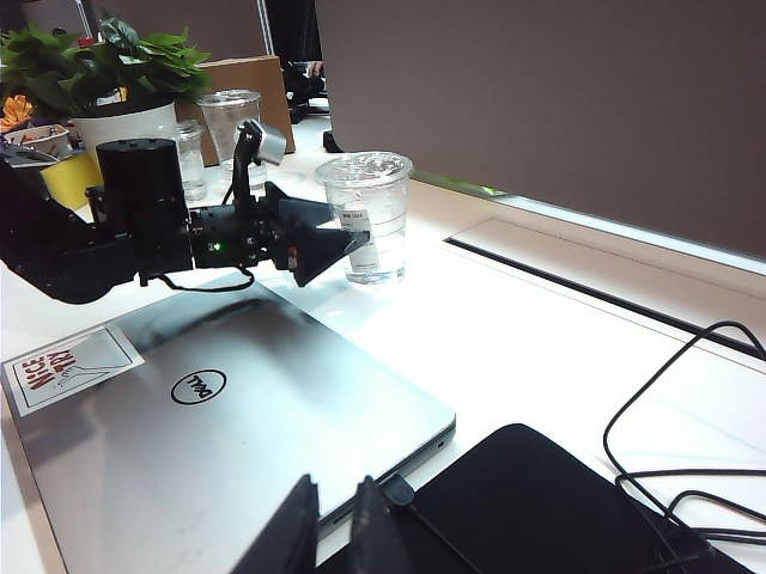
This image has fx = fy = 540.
> Versus the laptop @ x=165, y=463, is the cup further right or further left in the image?
right
> In the image, to move the laptop to the cup, is the direction down or up?
up
> Taking the cup as the reference, is the laptop farther or closer from the camera's point of view?
closer
